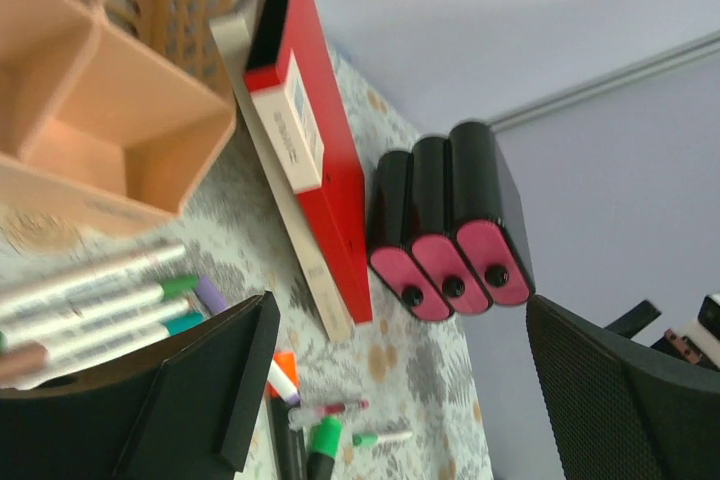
(1) Applying a synthetic depth-of-field filter focused right near the lens, which would lose less detail, the stiff red folder at (289, 77) or the green-capped marker at (327, 430)?
A: the green-capped marker
B: the stiff red folder
Solution: B
(2) If the items were numbered upward starting from the bottom of the picture, which of the green-capped marker at (327, 430) or the stiff red folder at (289, 77) gets the larger number?
A: the green-capped marker
B: the stiff red folder
Solution: B
